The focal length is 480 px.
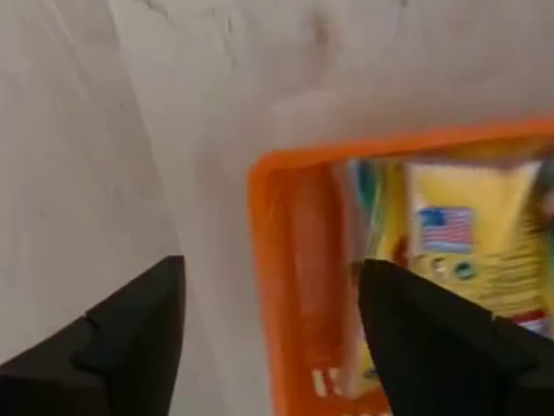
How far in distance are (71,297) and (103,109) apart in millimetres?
82

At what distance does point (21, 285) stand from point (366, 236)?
14.5 centimetres

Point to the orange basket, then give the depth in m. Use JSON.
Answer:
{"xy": [488, 146], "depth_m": 0.146}

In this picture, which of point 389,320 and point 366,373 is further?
point 366,373

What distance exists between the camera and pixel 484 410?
6.7cm

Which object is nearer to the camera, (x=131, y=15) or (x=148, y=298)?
(x=148, y=298)

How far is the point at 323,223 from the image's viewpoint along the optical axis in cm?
18.6

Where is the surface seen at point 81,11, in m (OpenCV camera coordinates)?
(-0.072, -0.072, 0.166)

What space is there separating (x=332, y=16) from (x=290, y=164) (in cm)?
7.5

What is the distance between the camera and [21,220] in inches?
7.32

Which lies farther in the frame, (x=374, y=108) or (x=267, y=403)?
(x=267, y=403)

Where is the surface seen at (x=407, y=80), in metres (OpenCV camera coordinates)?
(0.049, -0.049, 0.187)

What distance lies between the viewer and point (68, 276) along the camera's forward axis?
0.641 feet

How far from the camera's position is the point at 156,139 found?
0.18 m

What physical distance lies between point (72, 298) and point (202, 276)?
0.06 meters

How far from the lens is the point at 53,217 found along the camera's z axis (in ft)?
0.61

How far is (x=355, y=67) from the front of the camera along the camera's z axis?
7.23 inches

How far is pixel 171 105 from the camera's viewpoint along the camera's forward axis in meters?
0.18
